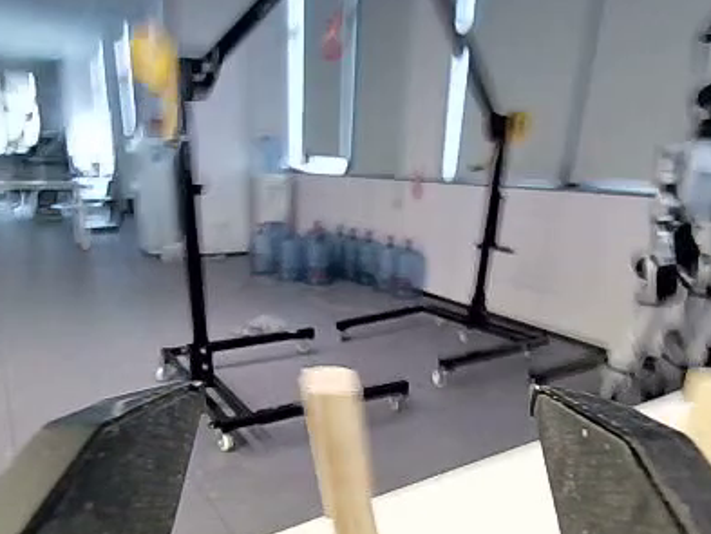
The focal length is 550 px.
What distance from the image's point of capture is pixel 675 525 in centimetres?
5.3

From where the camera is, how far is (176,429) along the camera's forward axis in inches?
3.41

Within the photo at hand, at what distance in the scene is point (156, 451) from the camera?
3.13 inches

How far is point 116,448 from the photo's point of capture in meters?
0.07

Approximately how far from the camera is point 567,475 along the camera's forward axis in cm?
8.0

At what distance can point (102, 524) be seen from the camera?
64 mm

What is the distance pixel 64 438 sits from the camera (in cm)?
6.7

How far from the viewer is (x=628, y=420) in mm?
71
